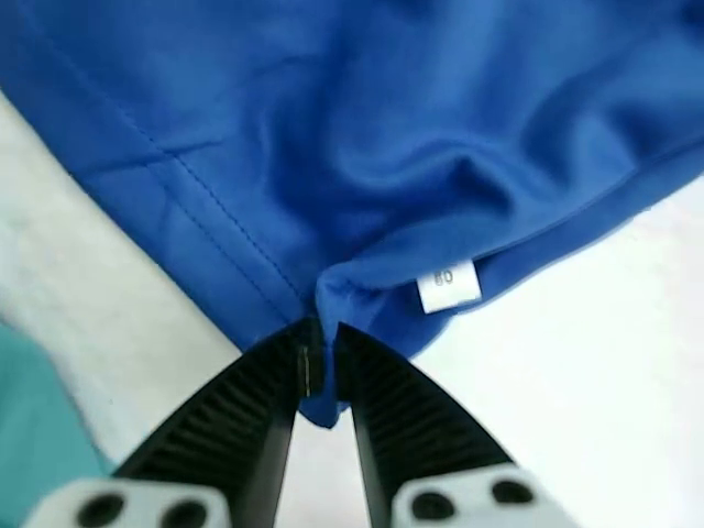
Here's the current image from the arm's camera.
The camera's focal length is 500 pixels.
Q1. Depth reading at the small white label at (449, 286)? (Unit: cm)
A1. 12.7 centimetres

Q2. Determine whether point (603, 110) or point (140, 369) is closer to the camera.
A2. point (603, 110)

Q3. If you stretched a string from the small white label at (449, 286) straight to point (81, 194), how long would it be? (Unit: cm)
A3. 10.0 centimetres

